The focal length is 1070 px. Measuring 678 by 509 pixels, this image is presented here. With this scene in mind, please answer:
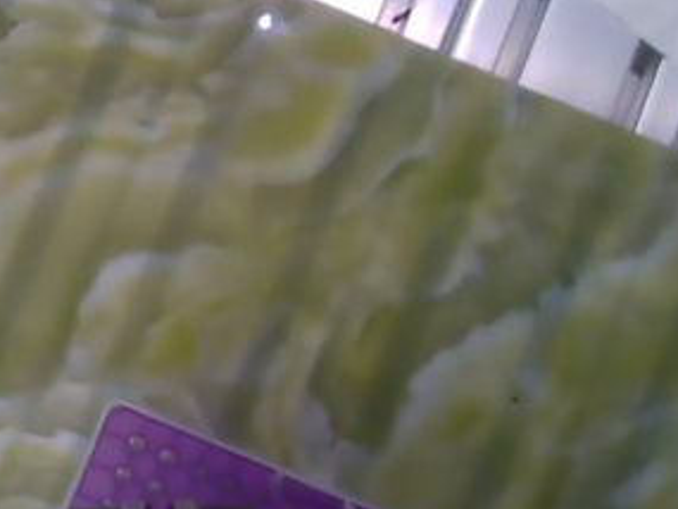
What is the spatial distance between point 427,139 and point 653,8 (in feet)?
0.28

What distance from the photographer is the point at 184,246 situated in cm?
33.3

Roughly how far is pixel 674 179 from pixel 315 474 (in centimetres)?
14.7

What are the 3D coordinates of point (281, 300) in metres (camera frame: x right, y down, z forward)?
(-0.018, 0.015, 0.338)

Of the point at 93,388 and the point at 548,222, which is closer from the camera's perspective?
the point at 93,388

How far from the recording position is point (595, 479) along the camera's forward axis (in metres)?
0.35

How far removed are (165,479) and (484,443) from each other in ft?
0.36

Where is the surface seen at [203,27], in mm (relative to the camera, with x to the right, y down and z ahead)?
(-43, -72, 337)

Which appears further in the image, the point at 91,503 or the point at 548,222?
the point at 548,222

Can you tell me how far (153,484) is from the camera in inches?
11.22

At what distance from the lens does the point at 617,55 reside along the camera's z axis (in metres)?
0.36

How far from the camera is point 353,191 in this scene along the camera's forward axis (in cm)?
34.3

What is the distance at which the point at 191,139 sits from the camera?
0.34 m

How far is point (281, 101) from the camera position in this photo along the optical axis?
340 millimetres

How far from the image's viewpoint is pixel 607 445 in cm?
35.3

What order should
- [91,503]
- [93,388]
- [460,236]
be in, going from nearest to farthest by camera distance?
[91,503], [93,388], [460,236]

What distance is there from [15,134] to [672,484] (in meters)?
0.23

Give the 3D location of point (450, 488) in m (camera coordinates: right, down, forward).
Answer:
(0.034, 0.072, 0.344)

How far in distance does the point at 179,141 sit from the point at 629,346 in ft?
0.51

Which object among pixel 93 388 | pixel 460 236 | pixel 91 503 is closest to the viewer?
pixel 91 503

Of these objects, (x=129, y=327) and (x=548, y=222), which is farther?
(x=548, y=222)

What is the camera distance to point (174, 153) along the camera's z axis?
0.33 m

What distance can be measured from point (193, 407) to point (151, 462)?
1.87 inches
